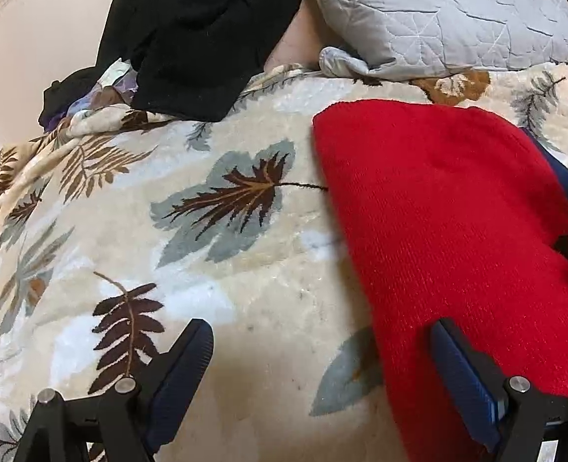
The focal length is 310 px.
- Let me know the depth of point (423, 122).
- around 22.0 cm
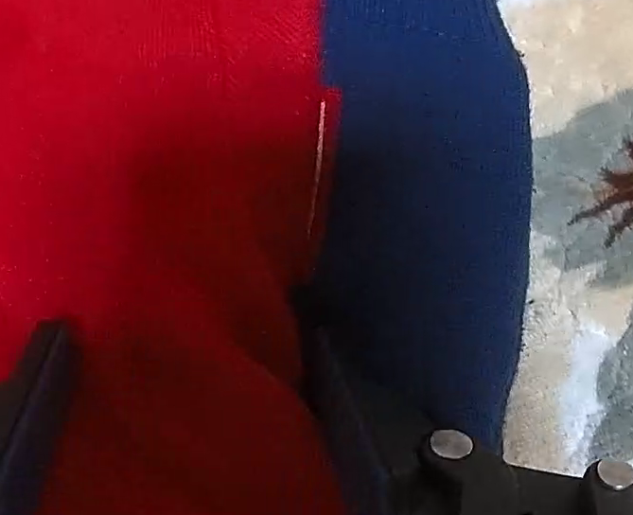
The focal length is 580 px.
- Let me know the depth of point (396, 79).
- around 12.0 cm
